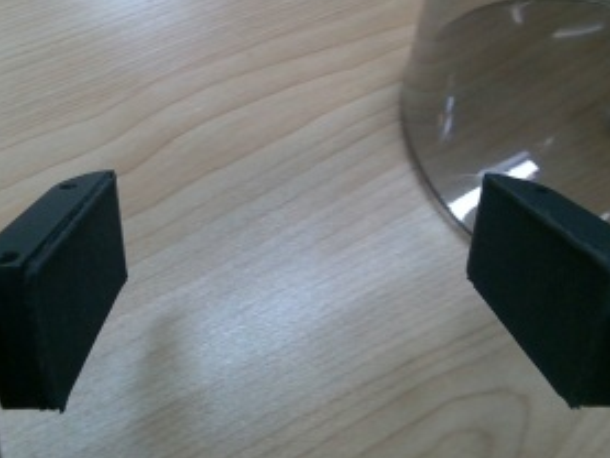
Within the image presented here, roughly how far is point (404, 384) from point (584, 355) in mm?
47

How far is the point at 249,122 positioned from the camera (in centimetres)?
15.7

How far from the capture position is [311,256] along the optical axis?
0.134m

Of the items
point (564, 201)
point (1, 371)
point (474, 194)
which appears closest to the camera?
point (1, 371)

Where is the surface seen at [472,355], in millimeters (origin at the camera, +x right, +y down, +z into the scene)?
(42, 32, 123)

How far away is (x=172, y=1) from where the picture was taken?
18.6cm

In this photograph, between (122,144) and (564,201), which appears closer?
(564,201)

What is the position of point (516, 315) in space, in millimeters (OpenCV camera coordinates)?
(41, 17, 98)

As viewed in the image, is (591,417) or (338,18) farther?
(338,18)

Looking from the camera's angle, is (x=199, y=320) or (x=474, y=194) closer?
(x=199, y=320)

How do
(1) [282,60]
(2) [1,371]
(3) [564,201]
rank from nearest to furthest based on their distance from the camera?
(2) [1,371] → (3) [564,201] → (1) [282,60]

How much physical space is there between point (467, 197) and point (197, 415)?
0.098 metres

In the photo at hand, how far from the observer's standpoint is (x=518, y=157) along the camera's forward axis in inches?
6.15

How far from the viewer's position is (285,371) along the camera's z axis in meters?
0.118

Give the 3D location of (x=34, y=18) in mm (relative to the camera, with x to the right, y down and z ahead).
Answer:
(-107, -83, 178)

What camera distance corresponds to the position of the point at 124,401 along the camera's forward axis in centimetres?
11.2

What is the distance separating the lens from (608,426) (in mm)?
118

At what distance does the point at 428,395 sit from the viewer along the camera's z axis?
0.387 ft

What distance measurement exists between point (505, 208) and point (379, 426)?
5.7 centimetres

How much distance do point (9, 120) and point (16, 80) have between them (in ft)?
0.062

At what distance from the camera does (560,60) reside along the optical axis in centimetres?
18.0

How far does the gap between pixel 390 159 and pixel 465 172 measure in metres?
0.023

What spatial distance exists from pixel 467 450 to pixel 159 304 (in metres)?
0.082
